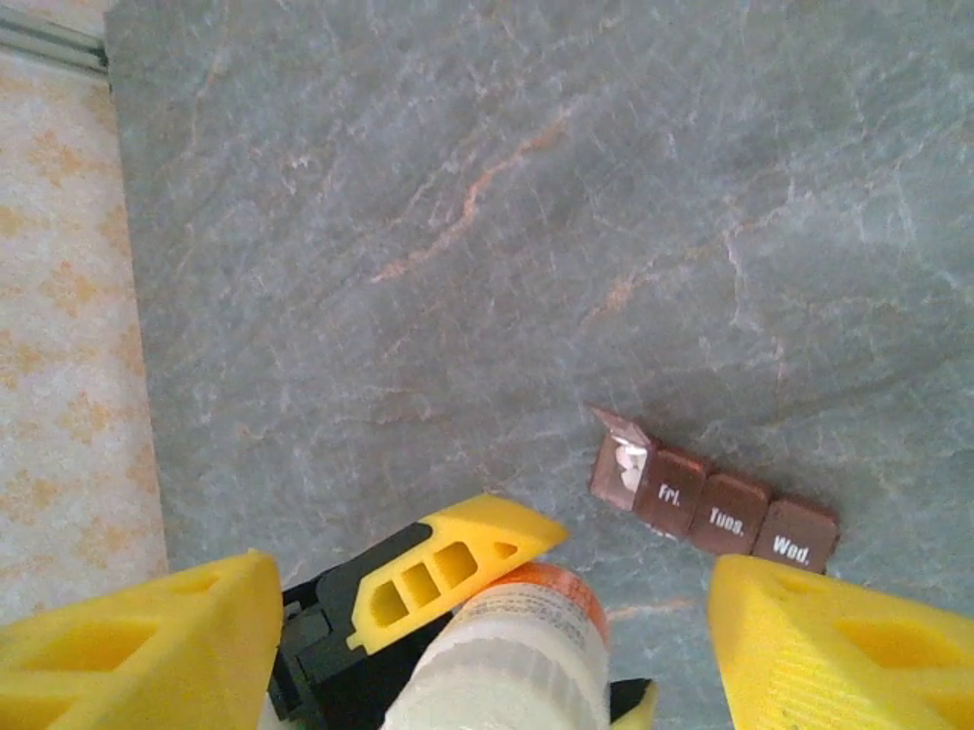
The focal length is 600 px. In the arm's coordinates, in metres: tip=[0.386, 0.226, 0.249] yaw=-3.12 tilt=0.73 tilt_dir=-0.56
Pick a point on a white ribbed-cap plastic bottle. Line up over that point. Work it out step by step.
White ribbed-cap plastic bottle: at (506, 669)
Going straight down, the gripper lands at: (786, 402)
Offset right in the image ≈ -0.005 m
Offset up in the image ≈ -0.022 m
Image right, in the arm's axes = (cos(yaw), sin(yaw)) = (cos(-3.12), sin(-3.12)) = (-1.000, -0.022)
Image up, in the arm's axes = (-sin(yaw), cos(yaw)) = (0.022, -1.000)
Move = offset right * image right + offset up * image up = -0.005 * (-1.000, -0.022) + (-0.022) * (0.022, -1.000) = (0.005, 0.022) m
Goal = tip + move = (0.386, 0.226) + (0.005, 0.022) = (0.391, 0.248) m
Length of the move = sqrt(0.005^2 + 0.022^2) = 0.023 m
Lined up before moving (within 0.02 m)? 0.023 >= 0.02, so no
